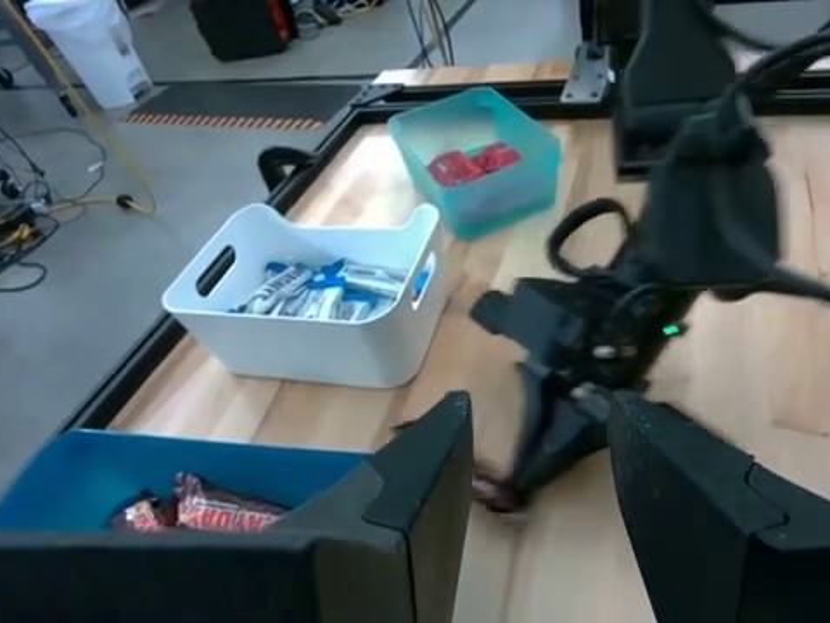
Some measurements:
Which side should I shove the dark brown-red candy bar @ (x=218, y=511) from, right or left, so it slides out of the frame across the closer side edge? right
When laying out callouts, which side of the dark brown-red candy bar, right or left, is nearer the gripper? right
